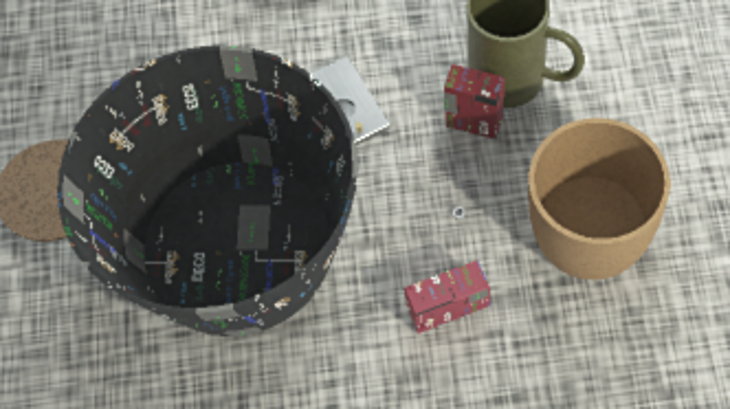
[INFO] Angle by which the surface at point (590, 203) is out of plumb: 90°
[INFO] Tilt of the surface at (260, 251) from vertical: 90°
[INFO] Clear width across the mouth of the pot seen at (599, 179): 4.2 in
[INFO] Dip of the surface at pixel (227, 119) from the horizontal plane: 76°
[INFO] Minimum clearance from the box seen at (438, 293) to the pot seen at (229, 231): 2.5 in
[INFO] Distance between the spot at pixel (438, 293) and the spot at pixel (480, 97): 6.9 in
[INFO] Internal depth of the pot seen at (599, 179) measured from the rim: 3.4 in
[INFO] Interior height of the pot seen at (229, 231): 5.4 in
